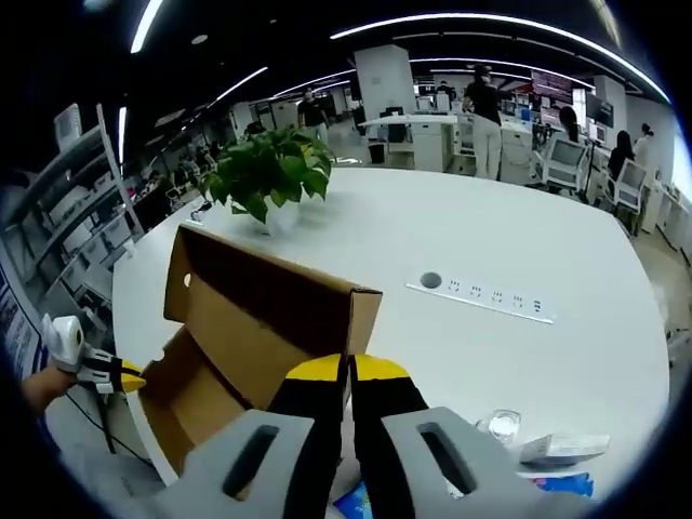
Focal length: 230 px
The distance from the camera to the white recessed socket strip at <481, 298> is 1.1 ft.
The Euclidean distance from the white recessed socket strip at <481, 298> to the spot at pixel <491, 332> measures 0.2 ft.
Judging by eye, the spot at pixel <393, 91> is 13.7 ft from the camera.
Looking through the camera, the spot at pixel <238, 79> is about 13.0 ft away.
With the spot at pixel <278, 252> set to zero depth, the spot at pixel <239, 82> sits at 11.4 ft.
